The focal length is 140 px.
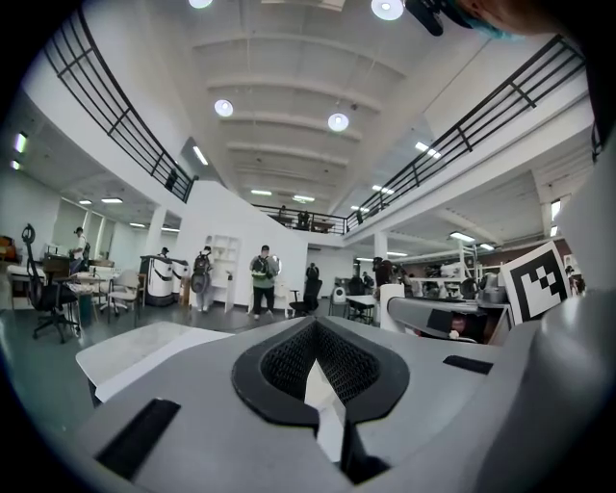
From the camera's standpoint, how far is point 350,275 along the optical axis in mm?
6513

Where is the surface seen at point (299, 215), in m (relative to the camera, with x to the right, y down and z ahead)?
(-0.479, -1.277, 5.880)

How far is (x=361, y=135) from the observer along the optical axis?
4462mm

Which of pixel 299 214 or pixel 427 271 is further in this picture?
pixel 299 214

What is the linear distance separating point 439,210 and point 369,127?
12.521 ft

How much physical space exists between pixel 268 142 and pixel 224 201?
127.18 inches

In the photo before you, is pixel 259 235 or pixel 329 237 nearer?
pixel 259 235

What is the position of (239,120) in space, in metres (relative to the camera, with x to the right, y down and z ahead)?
(-2.595, -4.511, 3.941)

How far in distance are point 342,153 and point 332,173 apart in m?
1.249

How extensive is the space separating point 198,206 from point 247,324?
353.0 cm

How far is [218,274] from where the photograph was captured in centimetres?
328.2

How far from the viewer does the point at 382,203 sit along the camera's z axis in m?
3.822

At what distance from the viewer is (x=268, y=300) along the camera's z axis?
10.946ft

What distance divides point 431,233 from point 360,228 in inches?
92.50

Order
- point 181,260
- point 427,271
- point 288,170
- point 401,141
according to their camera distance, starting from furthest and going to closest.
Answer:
point 288,170, point 401,141, point 181,260, point 427,271

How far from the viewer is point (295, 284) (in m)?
3.833

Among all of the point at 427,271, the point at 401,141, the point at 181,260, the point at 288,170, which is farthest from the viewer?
the point at 288,170

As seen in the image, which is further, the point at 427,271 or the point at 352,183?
the point at 352,183

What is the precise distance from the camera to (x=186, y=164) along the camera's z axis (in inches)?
184.27

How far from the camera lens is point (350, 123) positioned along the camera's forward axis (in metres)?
4.048

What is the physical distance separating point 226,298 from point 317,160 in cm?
612.0

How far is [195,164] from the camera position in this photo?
5029 millimetres

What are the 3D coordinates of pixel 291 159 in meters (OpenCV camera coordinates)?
(-0.895, -3.831, 5.820)
